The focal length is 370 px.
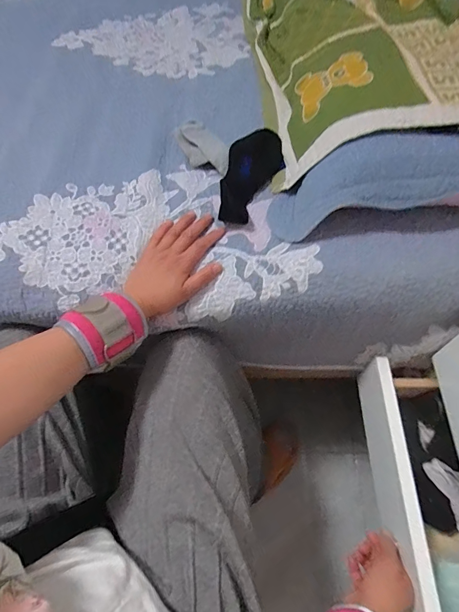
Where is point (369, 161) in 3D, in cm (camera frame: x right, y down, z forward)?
(17.0, -17.6, 45.7)

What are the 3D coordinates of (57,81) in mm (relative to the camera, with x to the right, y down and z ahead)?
(-333, -434, 725)

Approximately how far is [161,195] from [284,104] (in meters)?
0.28

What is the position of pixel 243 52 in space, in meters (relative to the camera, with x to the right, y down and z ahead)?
(0.028, -0.497, 0.736)

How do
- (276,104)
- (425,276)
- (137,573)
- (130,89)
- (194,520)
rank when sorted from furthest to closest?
(130,89) → (276,104) → (425,276) → (194,520) → (137,573)

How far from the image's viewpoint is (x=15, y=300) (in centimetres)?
49.8

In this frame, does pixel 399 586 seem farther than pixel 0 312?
No

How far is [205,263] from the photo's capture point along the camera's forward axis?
49.6cm

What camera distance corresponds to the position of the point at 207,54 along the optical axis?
2.431 feet

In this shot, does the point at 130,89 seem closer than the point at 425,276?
No

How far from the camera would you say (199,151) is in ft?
1.89

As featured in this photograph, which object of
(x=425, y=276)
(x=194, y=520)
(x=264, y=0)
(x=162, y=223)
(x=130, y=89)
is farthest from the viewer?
(x=264, y=0)

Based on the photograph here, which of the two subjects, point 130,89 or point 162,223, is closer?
point 162,223

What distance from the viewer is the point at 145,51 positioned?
749mm

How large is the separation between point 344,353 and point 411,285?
170 millimetres

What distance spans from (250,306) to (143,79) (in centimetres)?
52.1

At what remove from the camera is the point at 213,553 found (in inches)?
15.29

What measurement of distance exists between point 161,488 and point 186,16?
0.91 meters

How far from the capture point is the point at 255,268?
49.2cm

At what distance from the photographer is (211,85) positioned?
0.68 meters

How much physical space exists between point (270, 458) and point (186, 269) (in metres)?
0.55

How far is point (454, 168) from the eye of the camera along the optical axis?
1.467 feet

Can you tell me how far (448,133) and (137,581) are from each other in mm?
585
